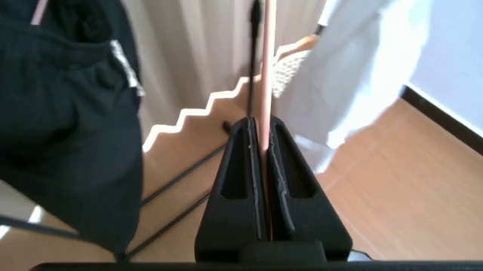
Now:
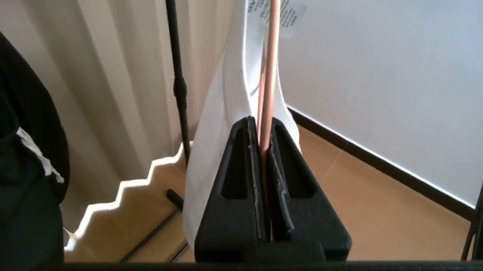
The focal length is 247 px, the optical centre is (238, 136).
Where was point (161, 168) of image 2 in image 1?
[219, 101]
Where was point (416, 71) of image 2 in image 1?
out of view
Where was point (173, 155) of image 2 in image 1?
[232, 89]
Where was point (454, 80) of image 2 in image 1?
out of view
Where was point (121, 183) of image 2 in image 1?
[184, 110]
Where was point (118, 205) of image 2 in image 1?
[179, 130]
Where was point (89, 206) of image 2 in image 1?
[155, 126]
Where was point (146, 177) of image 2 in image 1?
[204, 107]
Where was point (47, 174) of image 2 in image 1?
[132, 85]
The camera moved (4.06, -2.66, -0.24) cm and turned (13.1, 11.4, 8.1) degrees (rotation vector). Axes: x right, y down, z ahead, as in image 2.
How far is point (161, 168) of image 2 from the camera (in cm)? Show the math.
In image 1: (219, 101)
Lens distortion: small
Corrected for the turn = (219, 101) rotated by (-13.1, -11.4, -8.1) degrees = (167, 164)
Parallax in x = 167 − 161 = 6 px, too small to triangulate
Depth by eye ≈ 137.0 cm
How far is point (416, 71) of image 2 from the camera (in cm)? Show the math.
In image 1: out of view, so can't triangulate
Depth by eye ≈ 106.1 cm
